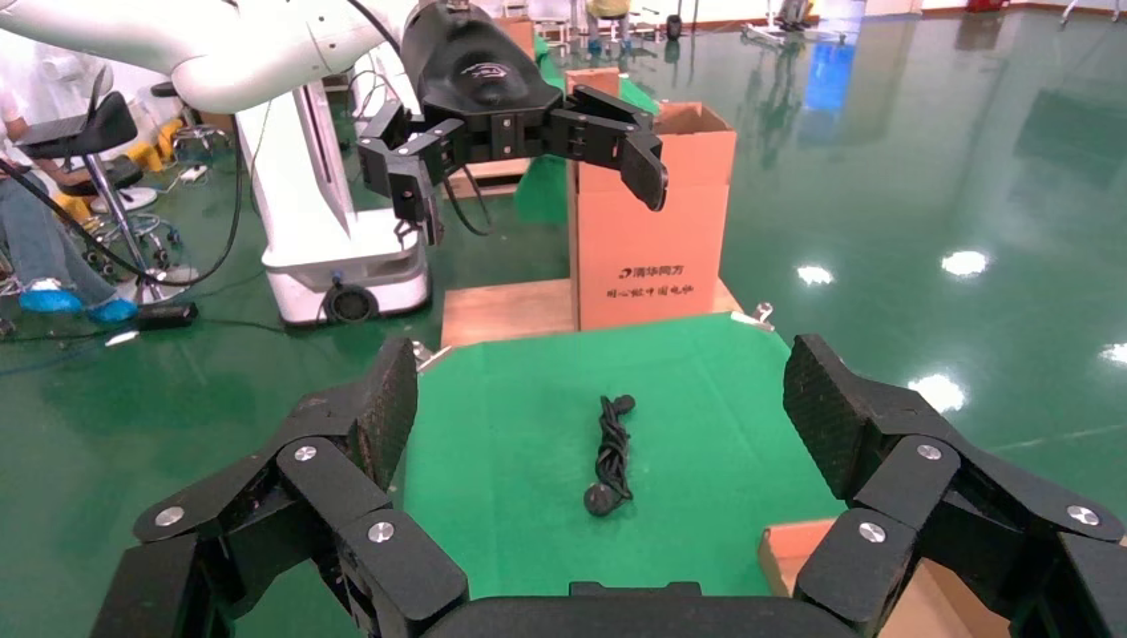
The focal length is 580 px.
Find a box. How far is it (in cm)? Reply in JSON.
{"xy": [643, 251], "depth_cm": 155.5}
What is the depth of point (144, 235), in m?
2.467
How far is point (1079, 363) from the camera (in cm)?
179.3
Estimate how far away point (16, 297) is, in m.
2.336
